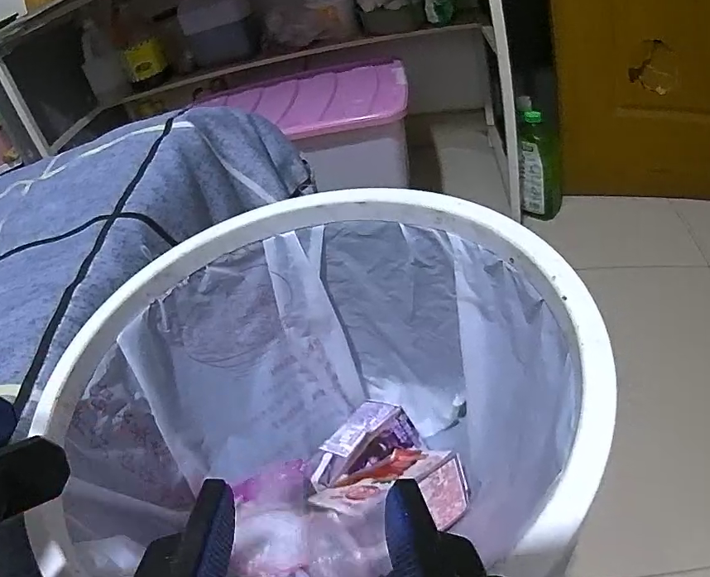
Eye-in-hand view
How far apart are the spot at pixel (507,304) and the spot at pixel (243,10) in real space, point to point (centimeters)? Answer: Approx. 112.8 centimetres
The spot at pixel (465,516) to the spot at pixel (698,262), how far (centimeters)? Answer: Approx. 94.7 centimetres
what depth is the spot at pixel (507,304) at
Report lengths in centimeters. Answer: Approx. 23.2 centimetres
